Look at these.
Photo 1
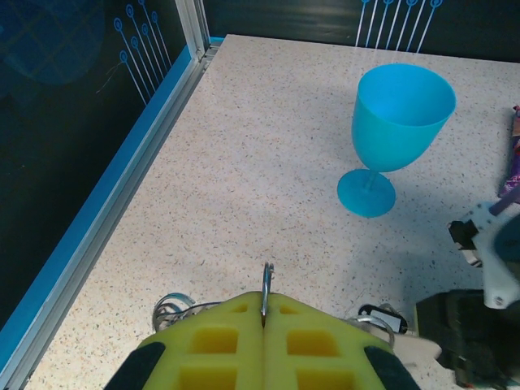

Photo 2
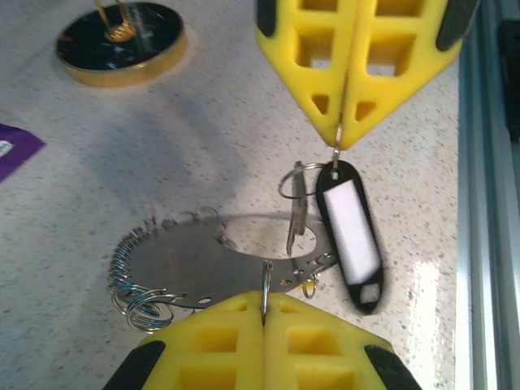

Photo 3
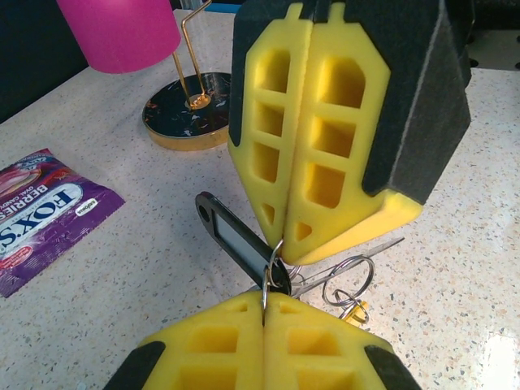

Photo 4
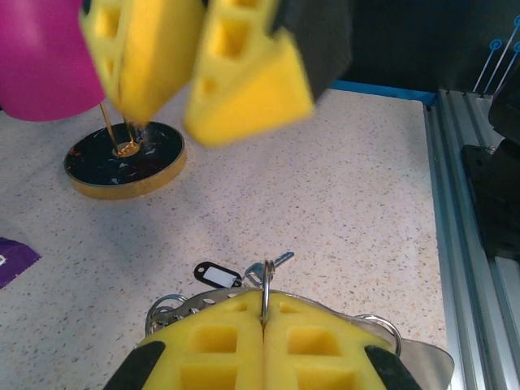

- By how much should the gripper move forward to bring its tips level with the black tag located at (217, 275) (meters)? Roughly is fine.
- 0.16m
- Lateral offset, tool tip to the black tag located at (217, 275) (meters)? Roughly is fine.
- 0.04m left
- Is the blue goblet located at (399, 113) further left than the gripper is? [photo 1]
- No
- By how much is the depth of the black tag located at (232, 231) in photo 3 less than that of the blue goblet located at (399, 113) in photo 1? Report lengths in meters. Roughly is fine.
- 0.21m
